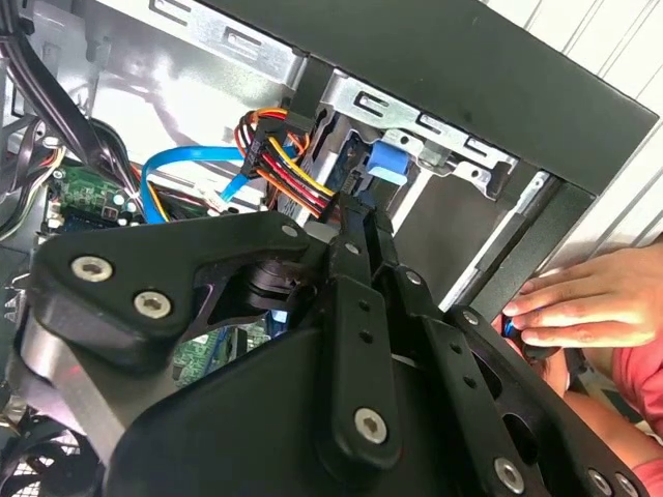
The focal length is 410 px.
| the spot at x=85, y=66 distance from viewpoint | 221 mm |
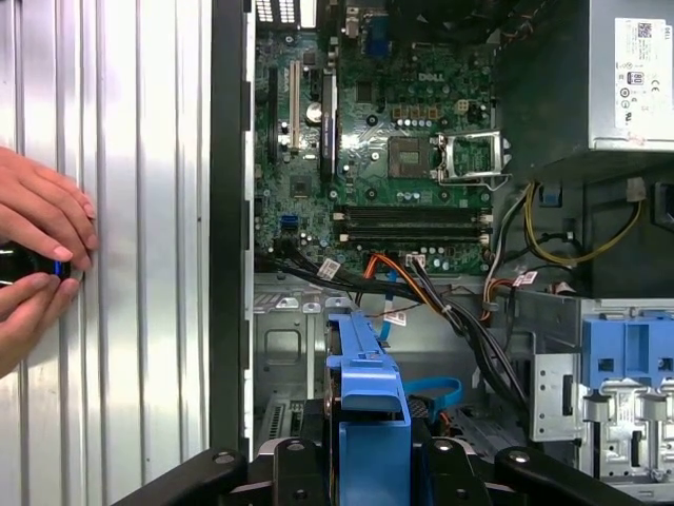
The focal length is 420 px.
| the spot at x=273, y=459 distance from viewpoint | 113 mm |
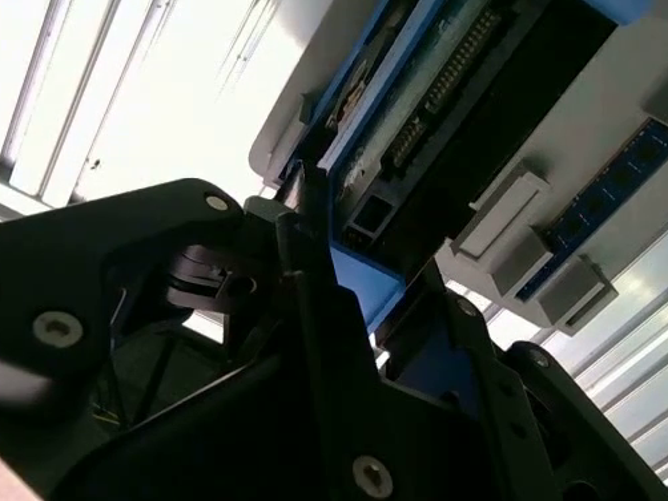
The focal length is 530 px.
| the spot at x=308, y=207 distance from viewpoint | 126 mm |
